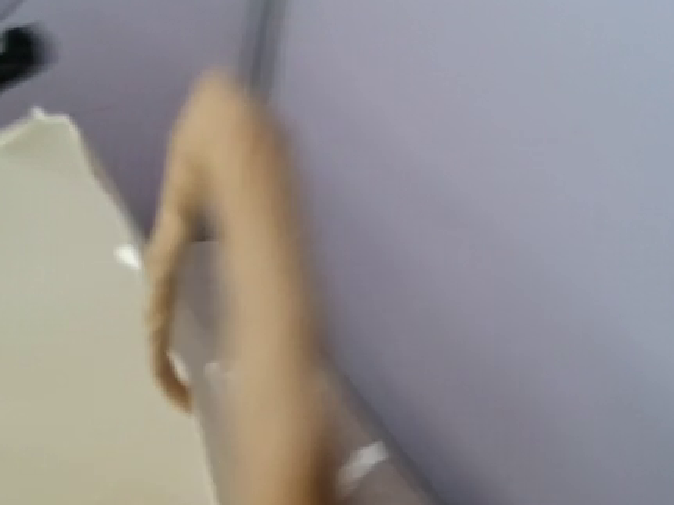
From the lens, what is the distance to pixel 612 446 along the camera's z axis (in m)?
0.63

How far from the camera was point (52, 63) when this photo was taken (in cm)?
88.3

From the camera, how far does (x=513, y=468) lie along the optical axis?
0.73 metres

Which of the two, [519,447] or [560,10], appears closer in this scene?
[560,10]

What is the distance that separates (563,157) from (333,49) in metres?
0.35

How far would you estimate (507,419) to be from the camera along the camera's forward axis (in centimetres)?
73.0

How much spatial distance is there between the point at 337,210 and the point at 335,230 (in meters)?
0.03

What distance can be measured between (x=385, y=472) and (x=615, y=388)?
0.906 feet

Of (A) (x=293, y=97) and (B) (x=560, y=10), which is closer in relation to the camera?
(B) (x=560, y=10)

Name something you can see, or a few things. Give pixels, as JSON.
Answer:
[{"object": "handle", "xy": [249, 325]}]

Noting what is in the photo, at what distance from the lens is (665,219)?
56.8cm

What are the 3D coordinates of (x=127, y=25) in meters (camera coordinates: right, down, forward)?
(-0.245, -0.270, 0.908)

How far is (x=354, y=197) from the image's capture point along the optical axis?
0.90 m

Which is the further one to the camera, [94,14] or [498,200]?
[94,14]

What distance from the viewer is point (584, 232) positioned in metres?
0.63

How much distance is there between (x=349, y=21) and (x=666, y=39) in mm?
402

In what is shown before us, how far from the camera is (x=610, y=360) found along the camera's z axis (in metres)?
0.62

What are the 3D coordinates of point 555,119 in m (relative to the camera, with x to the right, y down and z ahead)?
(0.180, -0.109, 0.644)
